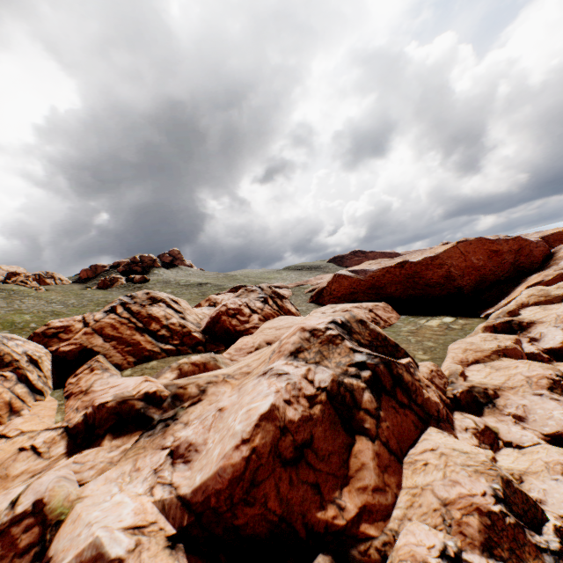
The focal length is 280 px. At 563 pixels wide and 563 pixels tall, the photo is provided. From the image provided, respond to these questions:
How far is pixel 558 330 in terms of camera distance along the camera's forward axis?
76.1 feet

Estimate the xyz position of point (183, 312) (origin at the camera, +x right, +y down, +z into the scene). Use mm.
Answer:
(-12370, 3938, 35500)

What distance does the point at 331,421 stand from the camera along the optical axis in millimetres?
11625

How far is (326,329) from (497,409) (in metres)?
10.5

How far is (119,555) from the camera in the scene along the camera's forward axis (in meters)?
8.43

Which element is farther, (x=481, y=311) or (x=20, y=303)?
(x=20, y=303)

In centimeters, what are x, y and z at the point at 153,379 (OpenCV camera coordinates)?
(-907, 695, 1994)

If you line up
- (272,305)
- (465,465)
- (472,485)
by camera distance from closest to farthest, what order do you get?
(472,485) < (465,465) < (272,305)

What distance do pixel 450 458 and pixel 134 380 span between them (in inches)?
779

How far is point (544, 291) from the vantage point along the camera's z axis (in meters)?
28.8

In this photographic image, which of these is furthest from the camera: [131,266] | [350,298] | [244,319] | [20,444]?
[131,266]

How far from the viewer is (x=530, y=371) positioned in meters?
17.2

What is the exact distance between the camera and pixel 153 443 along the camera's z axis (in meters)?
14.6

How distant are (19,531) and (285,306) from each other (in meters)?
31.9

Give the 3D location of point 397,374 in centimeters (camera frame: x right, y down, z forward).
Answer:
(597, 479, 1454)

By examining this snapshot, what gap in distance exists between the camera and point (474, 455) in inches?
406

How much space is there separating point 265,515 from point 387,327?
30030 millimetres

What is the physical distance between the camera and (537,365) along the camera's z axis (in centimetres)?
1767

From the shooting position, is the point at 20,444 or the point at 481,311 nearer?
the point at 20,444

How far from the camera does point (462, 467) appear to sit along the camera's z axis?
981 cm

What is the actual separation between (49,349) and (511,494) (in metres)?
35.1

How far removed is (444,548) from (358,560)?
98.5 inches

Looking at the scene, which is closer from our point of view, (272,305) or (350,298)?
(272,305)
